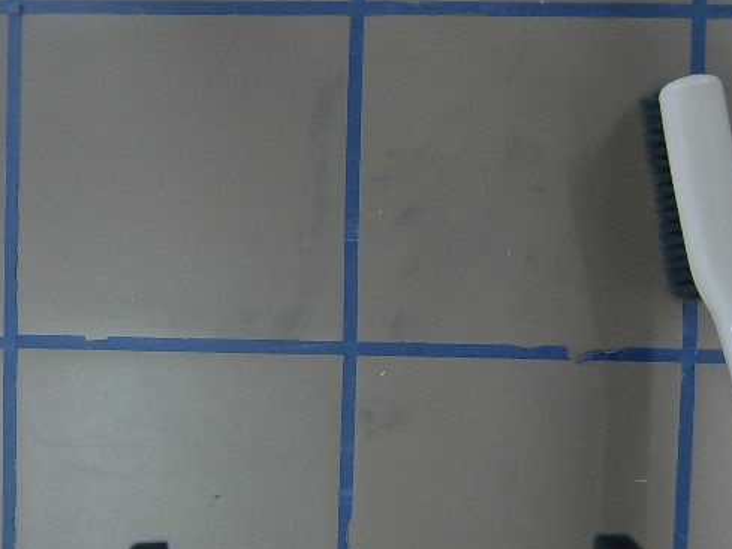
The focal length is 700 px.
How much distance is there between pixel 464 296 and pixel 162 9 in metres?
0.292

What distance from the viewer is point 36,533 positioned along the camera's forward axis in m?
0.483

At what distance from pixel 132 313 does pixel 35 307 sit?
70mm

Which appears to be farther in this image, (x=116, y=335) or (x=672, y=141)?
(x=116, y=335)

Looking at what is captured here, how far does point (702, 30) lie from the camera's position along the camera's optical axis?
497 millimetres

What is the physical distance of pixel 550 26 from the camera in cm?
49.4

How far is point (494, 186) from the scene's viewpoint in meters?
0.493

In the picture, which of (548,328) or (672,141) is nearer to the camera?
(672,141)

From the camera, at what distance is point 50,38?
0.484 metres

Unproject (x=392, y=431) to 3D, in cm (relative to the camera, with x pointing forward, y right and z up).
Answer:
(49.1, 1.9, -11.2)

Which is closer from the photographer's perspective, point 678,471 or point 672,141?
point 672,141

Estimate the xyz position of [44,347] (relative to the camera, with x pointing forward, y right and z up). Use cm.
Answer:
(48.4, -23.0, -5.2)

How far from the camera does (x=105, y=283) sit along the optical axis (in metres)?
0.485

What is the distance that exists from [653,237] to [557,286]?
0.242ft

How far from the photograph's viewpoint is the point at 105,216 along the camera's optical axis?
485 millimetres

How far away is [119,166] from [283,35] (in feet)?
0.485

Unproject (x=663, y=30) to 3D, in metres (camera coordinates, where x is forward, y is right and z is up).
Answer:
(0.497, 0.204, 0.167)

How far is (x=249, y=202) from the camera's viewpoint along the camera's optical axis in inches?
19.22

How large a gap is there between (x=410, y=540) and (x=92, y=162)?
13.85 inches

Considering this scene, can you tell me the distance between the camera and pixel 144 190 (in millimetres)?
486

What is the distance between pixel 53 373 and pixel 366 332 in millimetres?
226
